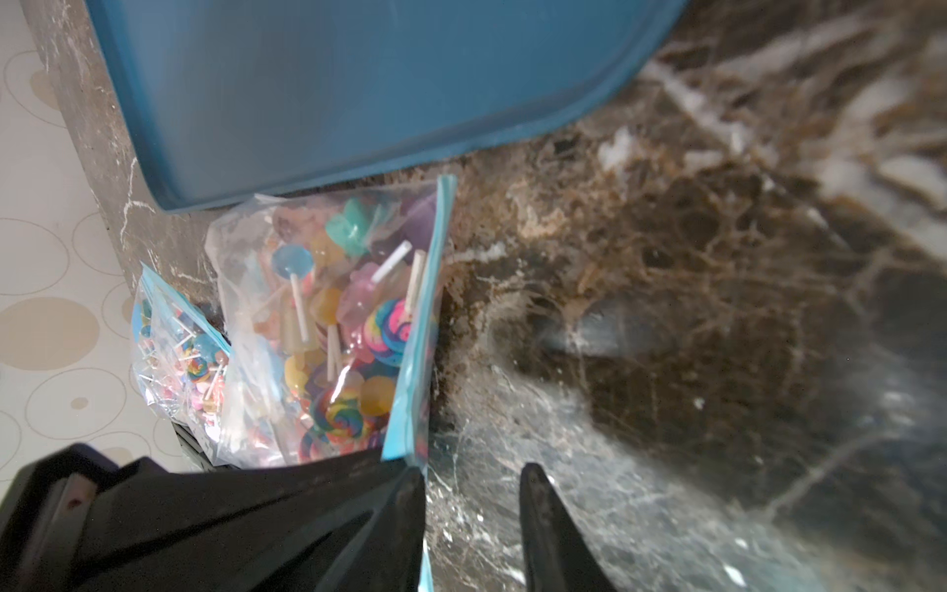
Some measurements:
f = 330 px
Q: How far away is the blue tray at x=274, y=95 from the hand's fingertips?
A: 16.8 centimetres
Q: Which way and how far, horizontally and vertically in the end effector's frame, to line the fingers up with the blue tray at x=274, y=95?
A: left: 8.9 centimetres / up: 9.6 centimetres
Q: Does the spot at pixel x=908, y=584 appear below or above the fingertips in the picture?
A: below
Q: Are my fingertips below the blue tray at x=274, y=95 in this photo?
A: yes
